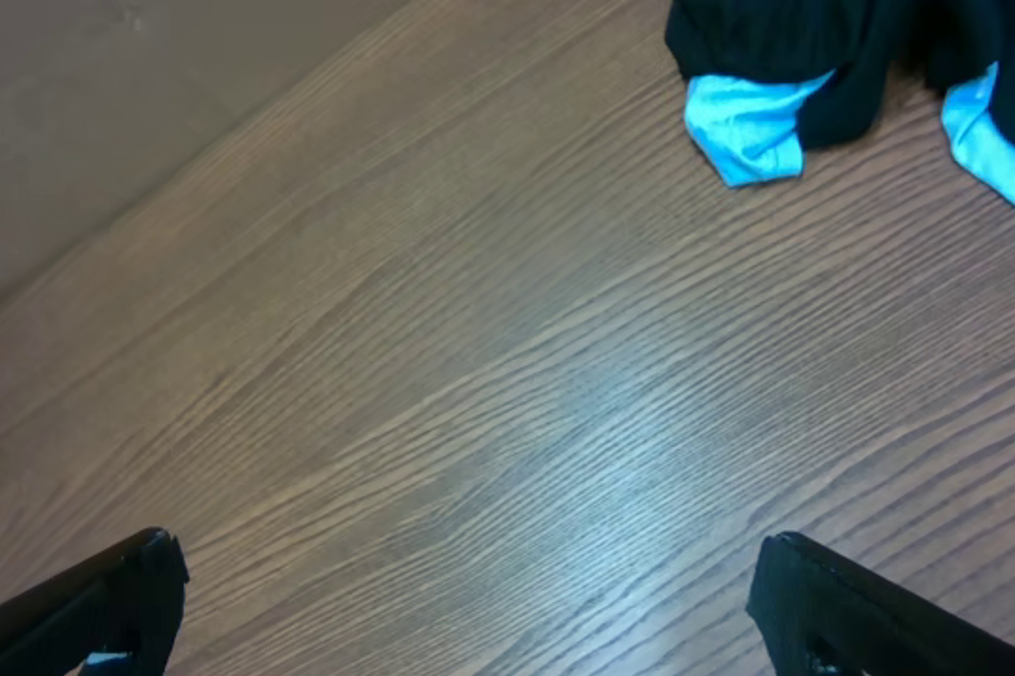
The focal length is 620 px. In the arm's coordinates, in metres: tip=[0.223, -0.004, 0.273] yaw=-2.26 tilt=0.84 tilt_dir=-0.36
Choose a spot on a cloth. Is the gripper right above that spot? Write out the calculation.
Cloth: pixel (989, 158)
Where the gripper would land: (641, 566)
Gap right in the image ≈ 0.214 m
Gap up in the image ≈ 0.219 m
Image right, in the arm's axes = (cos(yaw), sin(yaw)) = (cos(-2.26), sin(-2.26)) = (-0.636, -0.772)
Image up, in the arm's axes = (-sin(yaw), cos(yaw)) = (0.772, -0.636)
Move = gap right × image right + gap up × image up = 0.214 × (-0.636, -0.772) + 0.219 × (0.772, -0.636) = (0.033, -0.304) m
New position = tip + move = (0.223, -0.004) + (0.033, -0.304) = (0.256, -0.308) m
Length of the move = √(0.033² + (-0.304)²) = 0.306 m
Lined up (within 0.02 m)? 0.306 ≥ 0.02, so no
